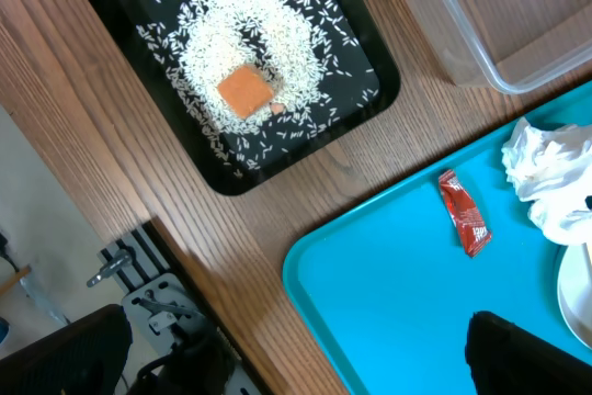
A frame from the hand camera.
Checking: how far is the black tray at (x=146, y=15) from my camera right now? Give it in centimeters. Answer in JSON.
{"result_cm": 32.0}
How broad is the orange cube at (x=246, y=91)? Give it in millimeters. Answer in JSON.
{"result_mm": 37}
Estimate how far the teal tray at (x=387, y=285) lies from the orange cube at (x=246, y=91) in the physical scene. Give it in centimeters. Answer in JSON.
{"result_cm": 23.5}
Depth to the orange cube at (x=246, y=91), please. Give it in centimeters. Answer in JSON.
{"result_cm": 30.5}
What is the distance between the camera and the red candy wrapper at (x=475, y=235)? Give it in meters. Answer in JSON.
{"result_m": 0.332}
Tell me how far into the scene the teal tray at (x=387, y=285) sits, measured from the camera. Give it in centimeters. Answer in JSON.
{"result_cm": 36.6}
